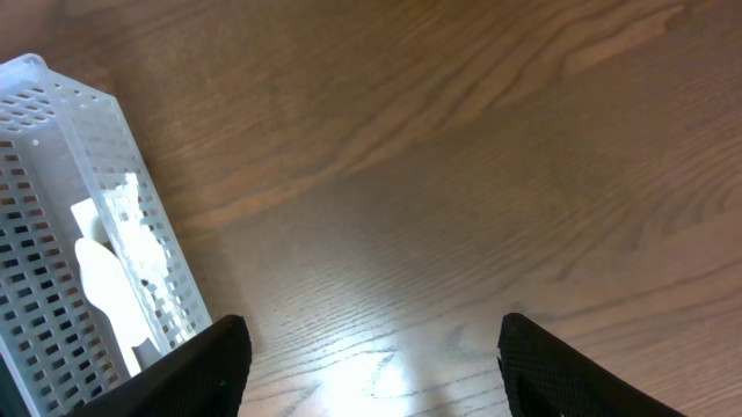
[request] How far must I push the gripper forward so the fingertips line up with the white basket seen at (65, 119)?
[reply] The white basket: 20.4 centimetres.
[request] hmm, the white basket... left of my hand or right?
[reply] Going by the photo, left.
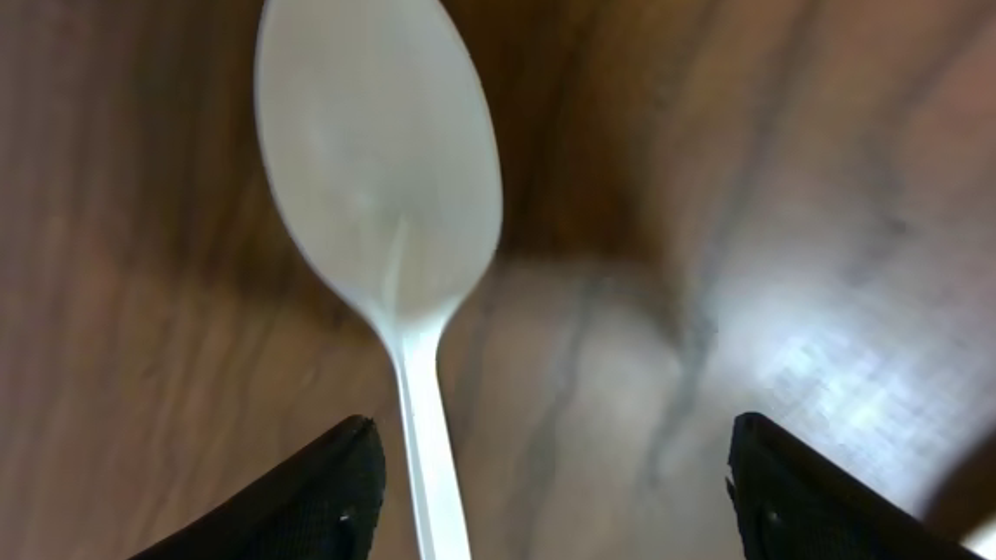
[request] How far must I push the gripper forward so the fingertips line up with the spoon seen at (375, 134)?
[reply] The spoon seen at (375, 134): 2.1 centimetres.
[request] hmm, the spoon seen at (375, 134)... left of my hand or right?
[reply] Going by the photo, left.
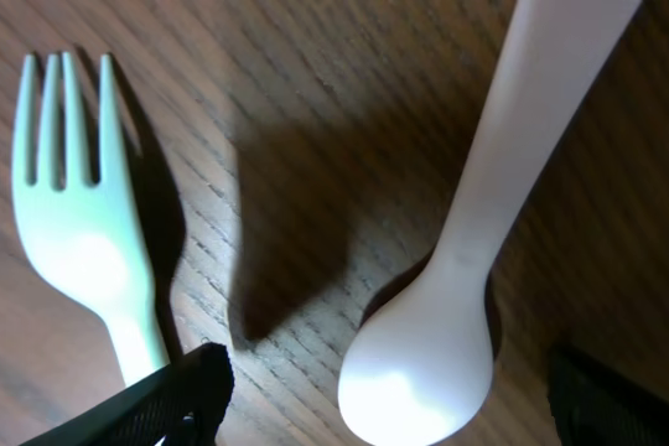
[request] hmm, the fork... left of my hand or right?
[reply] Going by the photo, left.
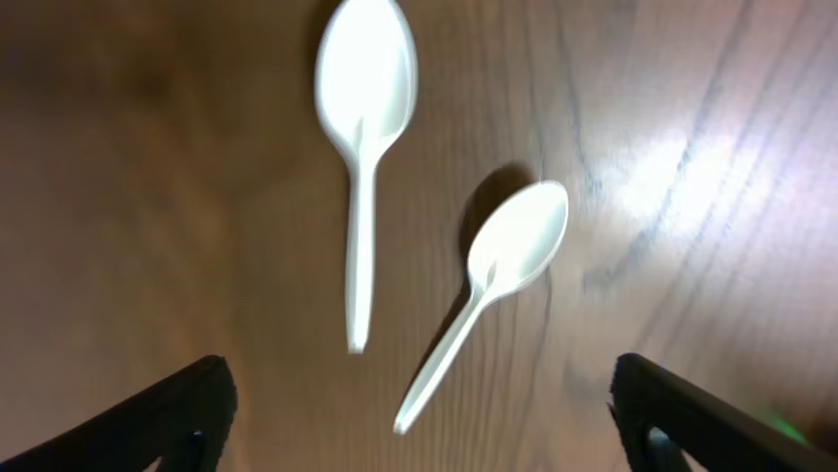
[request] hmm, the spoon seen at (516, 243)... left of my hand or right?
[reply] Going by the photo, right.
